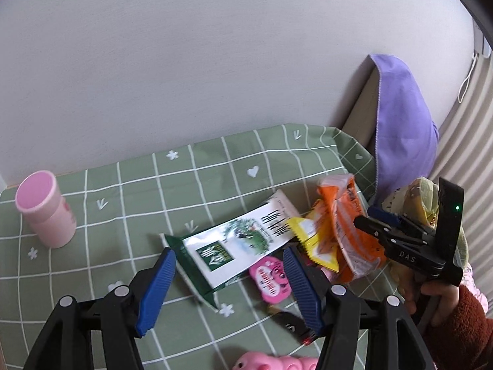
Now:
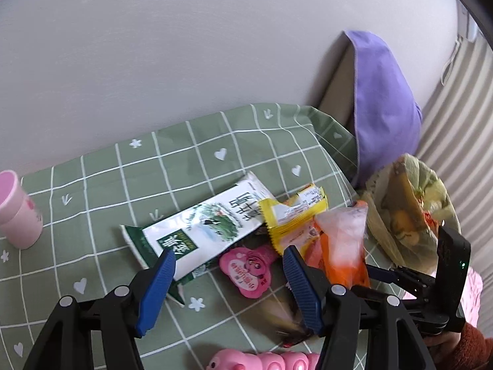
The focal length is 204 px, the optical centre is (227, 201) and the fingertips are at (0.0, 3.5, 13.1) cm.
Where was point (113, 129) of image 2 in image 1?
[148, 139]
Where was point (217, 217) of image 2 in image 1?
[250, 232]
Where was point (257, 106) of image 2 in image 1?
[288, 126]
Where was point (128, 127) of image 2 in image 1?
[164, 139]
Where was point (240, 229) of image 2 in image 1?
[271, 243]
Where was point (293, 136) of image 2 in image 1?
[319, 157]
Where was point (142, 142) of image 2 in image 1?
[178, 154]
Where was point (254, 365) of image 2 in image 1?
[276, 367]
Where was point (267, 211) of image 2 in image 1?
[295, 227]
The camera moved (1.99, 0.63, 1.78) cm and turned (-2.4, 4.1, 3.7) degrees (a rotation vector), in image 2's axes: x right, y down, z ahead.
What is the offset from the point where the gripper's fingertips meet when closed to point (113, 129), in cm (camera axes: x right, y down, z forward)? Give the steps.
Same point in image 1: (148, 139)
Lens distortion: too large to triangulate
Depth by eye ≈ 21.1 cm
Right of the camera ≈ -14.0 cm
Down from the camera ≈ -8.8 cm
From the fingertips = (right, down, depth) - fingertips = (-14.0, -8.8, 21.1) - (0.0, 3.5, 13.1) = (-14.0, -12.3, 8.0) cm
If I closed now, would that point be between the fingertips? no
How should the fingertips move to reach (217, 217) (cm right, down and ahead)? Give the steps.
Same point in image 1: (250, 232)
Lens distortion: small
Without the rotation = (250, 232) rotated by (2.4, -4.1, -3.7) degrees = (237, 222)
Disparity in x = 237 - 217 = 20 px
Pixels from centre = 237 - 227 = 10 px
Depth = (focal length × move right - pixels from centre × move ahead) / disparity = (204 × 1.99 - 10 × 1.78) / 20 = (405.96 - 17.8) / 20 = 388.16 / 20 = 19.4 cm
Right of the camera = (x - centre x) × depth / focal length = (217 - 227) × 19.4 / 204 = -1.0 cm
Down from the camera = (y - centre y) × depth / focal length = (217 - 201) × 19.4 / 204 = 1.5 cm
From the fingertips = (right, down, depth) - fingertips = (-1.0, 1.5, 19.4) - (0.0, 3.5, 13.1) = (-1.0, -2.0, 6.3) cm
If I closed now, would that point be between the fingertips? no
